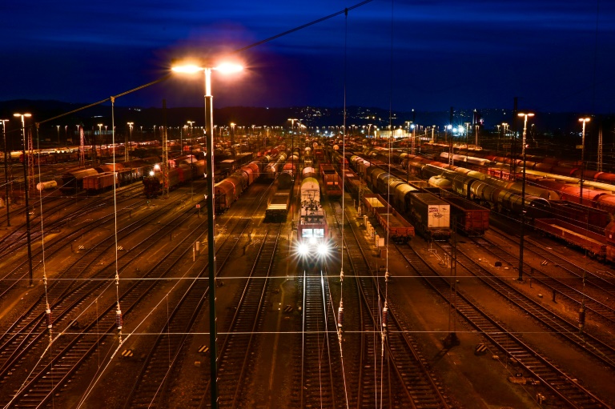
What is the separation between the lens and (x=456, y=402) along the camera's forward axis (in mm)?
12992

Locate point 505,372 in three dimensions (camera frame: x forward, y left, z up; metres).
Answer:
(14.71, -5.71, -4.85)

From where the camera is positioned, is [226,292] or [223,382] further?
[226,292]

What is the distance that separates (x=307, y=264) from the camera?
26.4 meters

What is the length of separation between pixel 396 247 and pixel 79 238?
2007 centimetres

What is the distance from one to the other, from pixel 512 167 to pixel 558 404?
38.9 m

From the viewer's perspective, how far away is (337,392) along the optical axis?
13.7m

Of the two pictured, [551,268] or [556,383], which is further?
[551,268]

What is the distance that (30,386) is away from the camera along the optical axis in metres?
13.8

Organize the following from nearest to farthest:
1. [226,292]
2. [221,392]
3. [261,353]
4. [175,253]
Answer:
[221,392] → [261,353] → [226,292] → [175,253]

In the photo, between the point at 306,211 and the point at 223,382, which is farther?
the point at 306,211

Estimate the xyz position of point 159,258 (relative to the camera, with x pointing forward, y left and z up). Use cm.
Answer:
(2803, 811, -295)

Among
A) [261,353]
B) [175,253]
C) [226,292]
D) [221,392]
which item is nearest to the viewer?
[221,392]

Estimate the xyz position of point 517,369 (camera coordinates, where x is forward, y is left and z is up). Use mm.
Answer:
(14914, -6143, -4820)

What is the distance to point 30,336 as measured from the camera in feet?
56.1

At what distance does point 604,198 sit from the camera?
106 ft

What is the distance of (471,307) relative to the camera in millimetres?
20312

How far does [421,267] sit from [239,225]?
16.3m

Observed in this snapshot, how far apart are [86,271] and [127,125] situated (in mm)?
51596

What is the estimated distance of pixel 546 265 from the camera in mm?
26531

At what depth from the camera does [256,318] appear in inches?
747

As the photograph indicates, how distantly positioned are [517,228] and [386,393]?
27168 mm

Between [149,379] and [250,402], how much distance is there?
125 inches
